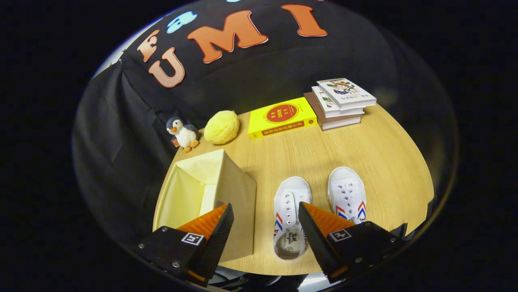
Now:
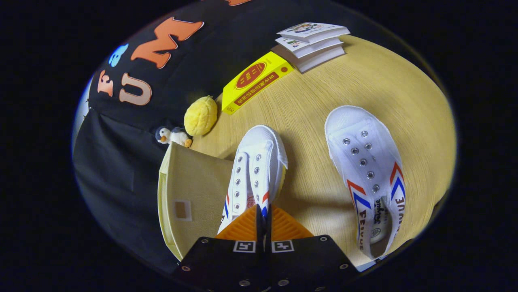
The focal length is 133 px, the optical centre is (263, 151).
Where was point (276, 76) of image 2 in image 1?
[302, 124]
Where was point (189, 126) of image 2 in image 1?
[210, 133]
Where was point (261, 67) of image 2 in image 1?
[293, 111]
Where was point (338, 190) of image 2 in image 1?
hidden
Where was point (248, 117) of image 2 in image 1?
[270, 148]
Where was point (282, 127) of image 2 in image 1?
[298, 167]
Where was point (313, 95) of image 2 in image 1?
[326, 151]
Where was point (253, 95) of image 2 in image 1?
[278, 132]
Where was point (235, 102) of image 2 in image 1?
[262, 132]
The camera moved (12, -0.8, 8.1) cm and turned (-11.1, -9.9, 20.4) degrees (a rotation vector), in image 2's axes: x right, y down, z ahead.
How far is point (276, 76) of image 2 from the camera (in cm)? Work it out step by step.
Match in image 1: (302, 124)
Lens distortion: too large to triangulate
Estimated depth ~ 32.6 cm
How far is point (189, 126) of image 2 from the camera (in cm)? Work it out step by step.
Match in image 1: (210, 133)
Lens distortion: too large to triangulate
Estimated depth ~ 44.6 cm
